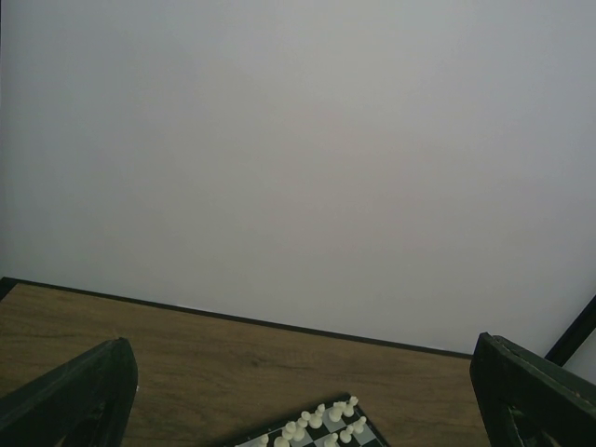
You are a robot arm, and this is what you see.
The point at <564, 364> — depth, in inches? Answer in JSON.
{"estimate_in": 34.8}
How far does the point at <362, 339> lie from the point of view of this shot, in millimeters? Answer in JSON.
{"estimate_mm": 748}
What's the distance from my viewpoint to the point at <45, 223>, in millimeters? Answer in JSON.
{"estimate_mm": 550}
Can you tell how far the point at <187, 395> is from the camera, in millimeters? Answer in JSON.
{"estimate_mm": 487}
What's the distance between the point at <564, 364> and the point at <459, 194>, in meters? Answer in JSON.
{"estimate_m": 0.584}
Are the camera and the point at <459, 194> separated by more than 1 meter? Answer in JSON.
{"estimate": false}
